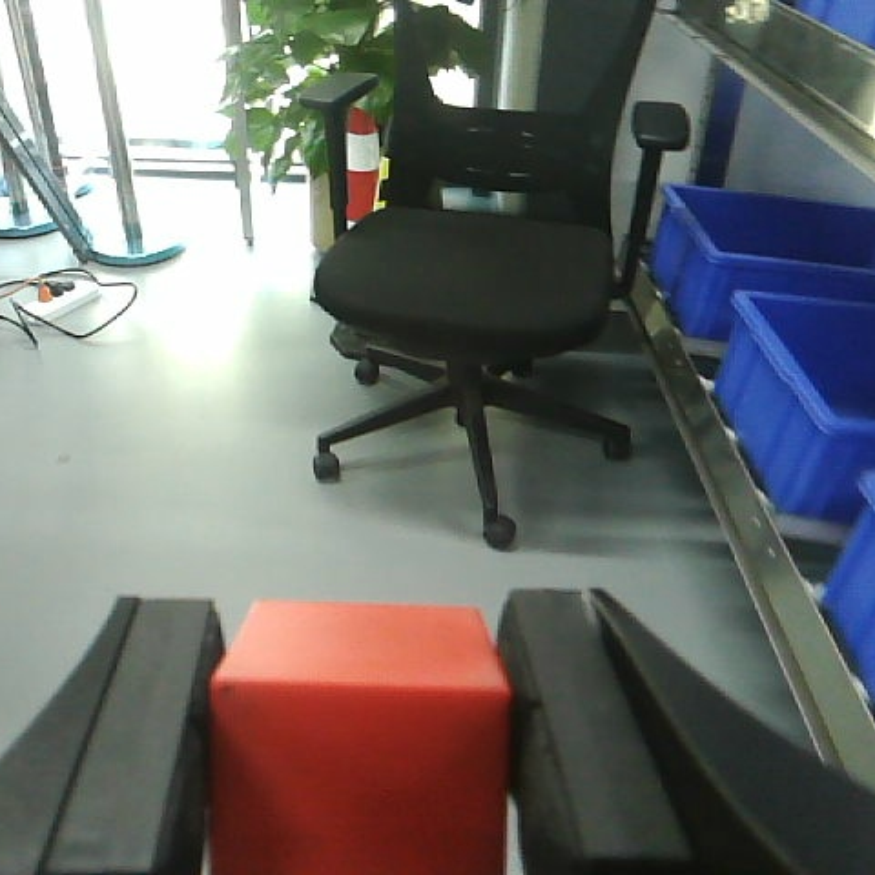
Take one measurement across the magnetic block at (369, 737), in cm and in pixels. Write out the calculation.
True span ≈ 3.1 cm
Opposite edges: (212, 737), (509, 737)
Apparent span = 509 − 212 = 297 px
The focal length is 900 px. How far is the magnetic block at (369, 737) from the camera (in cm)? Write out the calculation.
Distance from the camera = focal length × true span / apparent span = 900 × 3.1 / 297 = 9.4 cm
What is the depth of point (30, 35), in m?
2.45
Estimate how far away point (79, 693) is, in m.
0.09
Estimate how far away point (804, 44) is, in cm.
107.4
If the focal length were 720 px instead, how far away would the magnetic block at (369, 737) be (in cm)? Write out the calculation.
Distance from the camera = focal length × true span / apparent span = 720 × 3.1 / 297 = 7.5 cm
